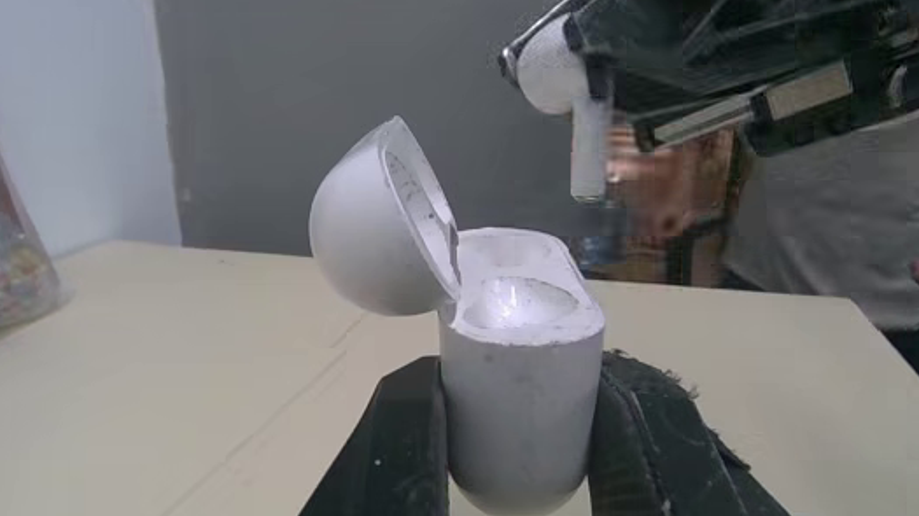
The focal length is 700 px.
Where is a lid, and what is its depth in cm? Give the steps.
Pixel: (382, 223)
Edge pixels: (345, 157), (422, 312)
Size in the image = √((422 - 345)² + (312 - 157)²) = 173 px
True size ≈ 2.1 cm
Depth = focal length × true size / size in the image = 700 × 2.1 / 173 = 8.5 cm
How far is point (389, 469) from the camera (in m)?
0.069
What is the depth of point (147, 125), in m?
0.879
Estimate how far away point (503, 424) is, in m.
0.080
